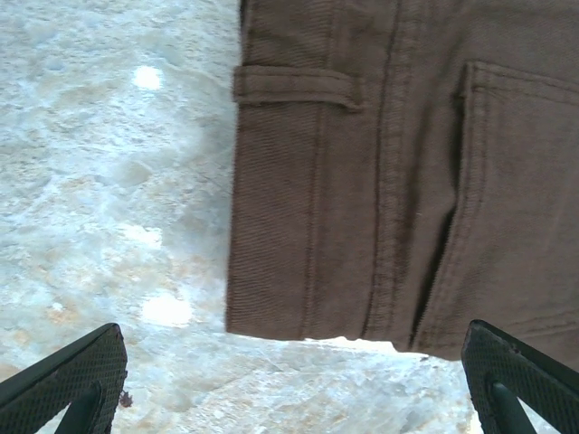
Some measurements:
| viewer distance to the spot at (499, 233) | 16.0 centimetres |
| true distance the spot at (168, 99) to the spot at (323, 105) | 6.7 centimetres |
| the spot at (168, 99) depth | 15.2 centimetres |
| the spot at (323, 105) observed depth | 13.6 centimetres |
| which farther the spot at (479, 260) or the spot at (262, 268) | the spot at (479, 260) |
